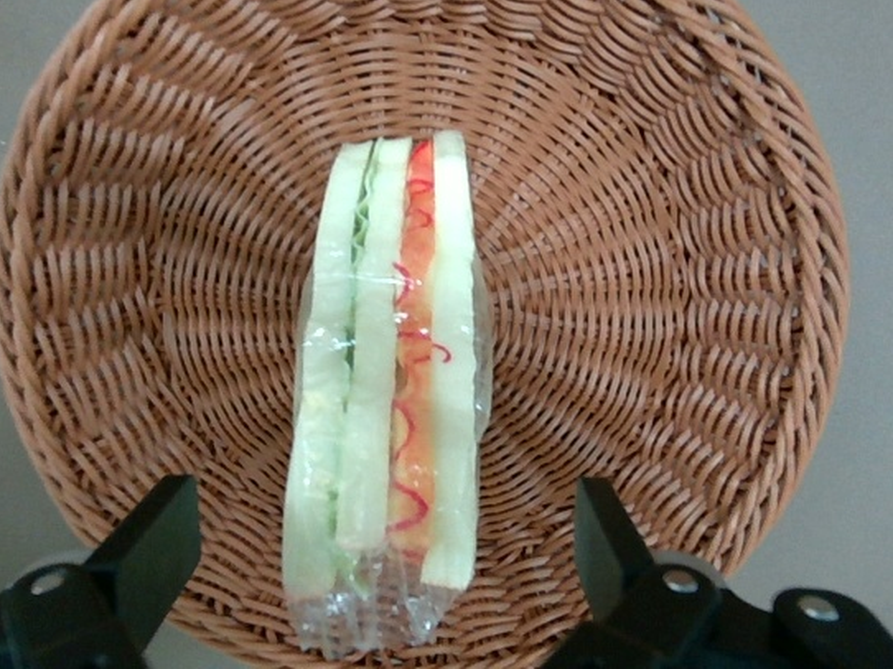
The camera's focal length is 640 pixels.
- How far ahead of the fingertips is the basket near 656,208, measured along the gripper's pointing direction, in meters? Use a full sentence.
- Ignoring sideways offset, the basket near 656,208 is ahead of the fingertips along the approach axis by 0.097 m.
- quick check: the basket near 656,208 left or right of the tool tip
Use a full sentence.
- Relative to the end effector, the basket near 656,208 falls on the right.
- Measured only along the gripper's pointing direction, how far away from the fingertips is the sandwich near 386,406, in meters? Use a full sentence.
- The approach-axis offset between the TCP and the sandwich near 386,406 is 0.010 m.
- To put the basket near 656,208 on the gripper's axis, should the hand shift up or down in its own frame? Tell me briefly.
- Go up.
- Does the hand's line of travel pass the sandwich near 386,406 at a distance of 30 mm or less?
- Yes.
